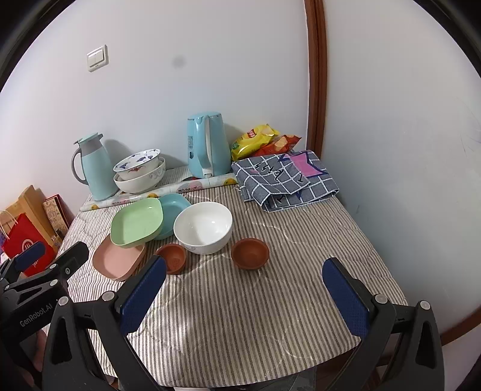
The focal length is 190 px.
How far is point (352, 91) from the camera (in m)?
0.429
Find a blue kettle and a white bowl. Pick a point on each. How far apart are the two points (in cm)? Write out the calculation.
Blue kettle: at (207, 146), depth ≈ 48.7 cm
White bowl: at (203, 227), depth ≈ 40.9 cm
Gap across the image ≈ 21.4 cm
Depth gap = 48.7 - 40.9 = 7.8 cm
Straight-line distance = √(gap across the image² + depth gap²) = √(21.4² + 7.8²) = 22.8 cm
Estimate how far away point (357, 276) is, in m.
0.305
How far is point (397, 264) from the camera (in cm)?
36.8
